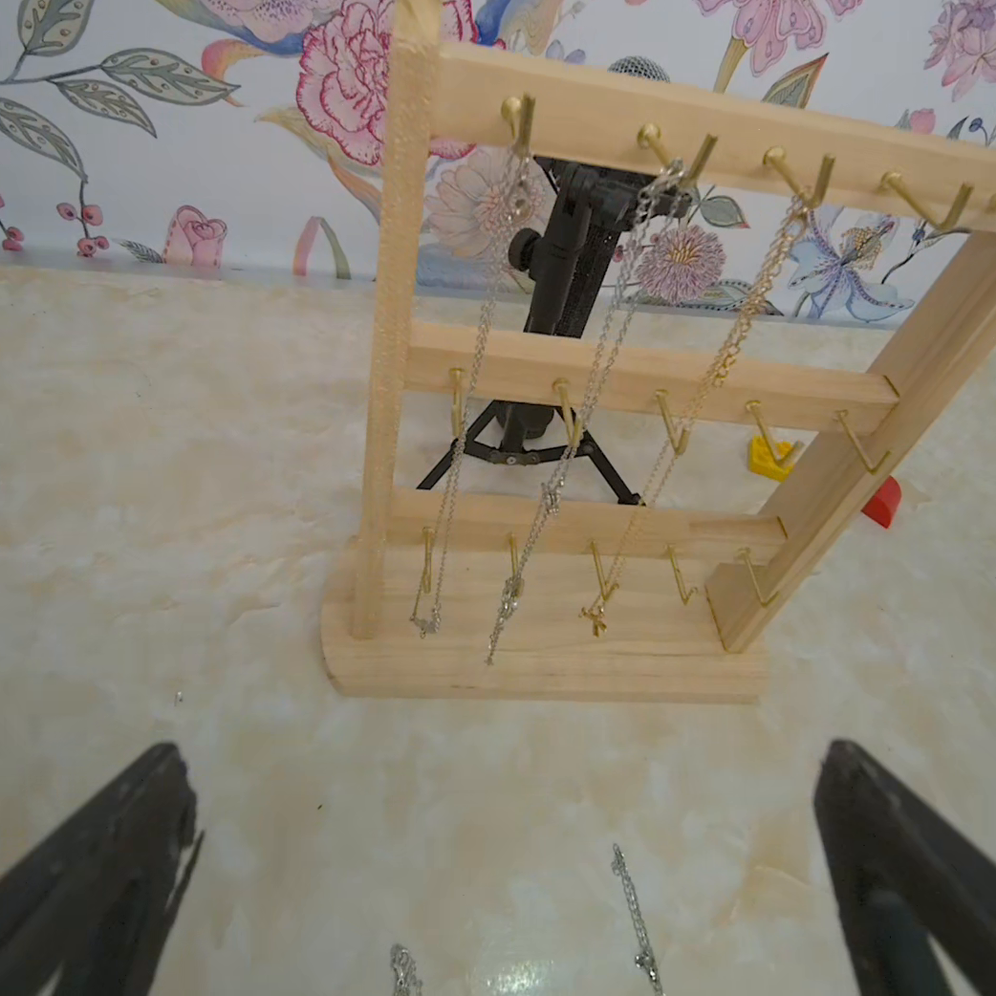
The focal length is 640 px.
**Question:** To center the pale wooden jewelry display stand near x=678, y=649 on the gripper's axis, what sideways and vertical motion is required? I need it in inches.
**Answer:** Right by 3.8 in and down by 7.2 in

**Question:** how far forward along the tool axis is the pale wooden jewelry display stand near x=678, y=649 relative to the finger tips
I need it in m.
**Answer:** Approximately 0.202 m

